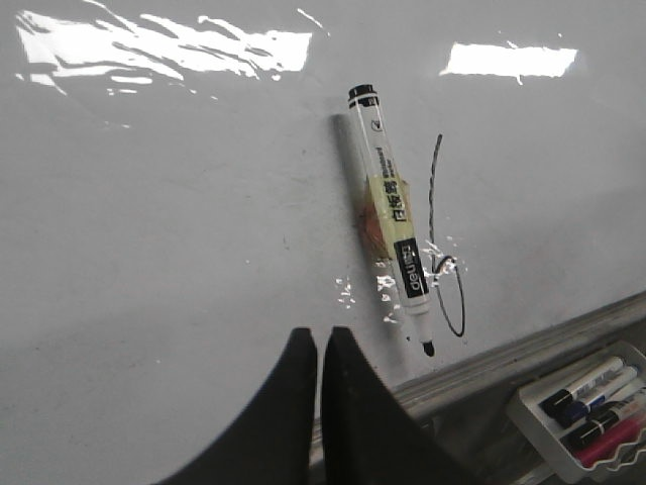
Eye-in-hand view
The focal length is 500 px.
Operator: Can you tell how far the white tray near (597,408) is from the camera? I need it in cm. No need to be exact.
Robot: 49
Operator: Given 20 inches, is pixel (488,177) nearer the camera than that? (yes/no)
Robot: yes
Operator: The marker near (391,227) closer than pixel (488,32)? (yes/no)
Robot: yes
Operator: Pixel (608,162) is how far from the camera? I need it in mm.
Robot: 362
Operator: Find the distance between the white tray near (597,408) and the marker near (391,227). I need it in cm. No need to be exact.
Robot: 39
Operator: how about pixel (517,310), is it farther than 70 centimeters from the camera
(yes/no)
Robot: no
